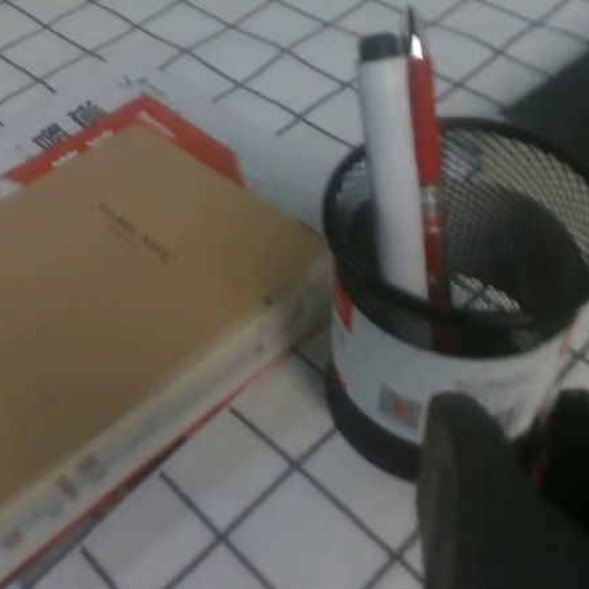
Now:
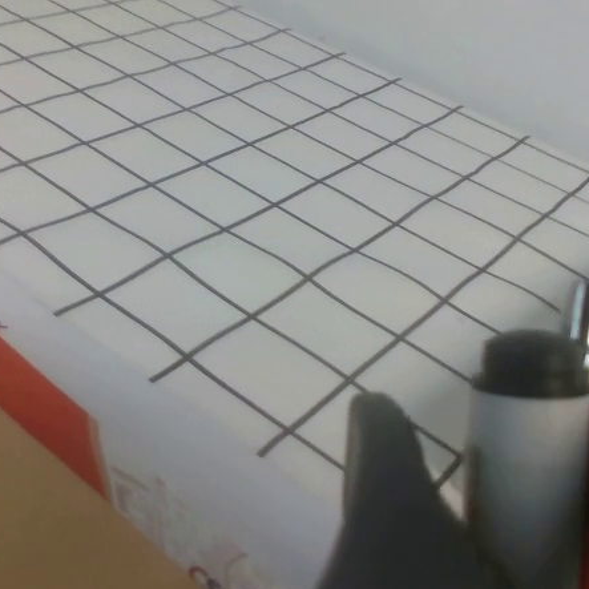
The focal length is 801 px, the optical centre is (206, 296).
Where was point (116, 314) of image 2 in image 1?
[251, 96]
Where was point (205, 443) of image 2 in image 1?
[308, 163]
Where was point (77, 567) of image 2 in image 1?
[228, 215]
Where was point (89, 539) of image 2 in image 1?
[234, 204]
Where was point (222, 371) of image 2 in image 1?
[322, 122]
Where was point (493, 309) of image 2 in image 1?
[536, 52]
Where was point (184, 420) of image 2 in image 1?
[295, 153]
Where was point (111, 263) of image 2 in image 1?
[246, 62]
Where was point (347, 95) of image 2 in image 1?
out of view
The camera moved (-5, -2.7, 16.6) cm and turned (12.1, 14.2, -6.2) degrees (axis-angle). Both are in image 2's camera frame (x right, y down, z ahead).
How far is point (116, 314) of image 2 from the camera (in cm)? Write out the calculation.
Match in image 1: (251, 96)
Lens distortion: small
With the camera's turn undone = (251, 96) rotated by (-12.1, -14.2, 6.2) degrees = (64, 263)
Shift in x = 64 - 116 = -52 px
Pixels from centre = 64 - 206 = -142 px
Depth = (focal length · move right - pixels from centre · move ahead) / shift = (801 · (-5) - (-142) · 16.6) / (-52) = (-4005 - (-2357.2)) / (-52) = -1647.8 / (-52) = 31.7 cm
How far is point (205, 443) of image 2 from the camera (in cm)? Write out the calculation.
Match in image 1: (308, 163)
Lens distortion: small
With the camera's turn undone = (308, 163) rotated by (-12.1, -14.2, 6.2) degrees = (113, 335)
Shift in y = 335 - 443 = -108 px
Pixels from centre = 335 - 296 = 39 px
Depth = (focal length · move down - pixels from centre · move ahead) / shift = (801 · (-2.7) - 39 · 16.6) / (-108) = (-2162.7 - 647.4) / (-108) = -2810.1 / (-108) = 26.0 cm
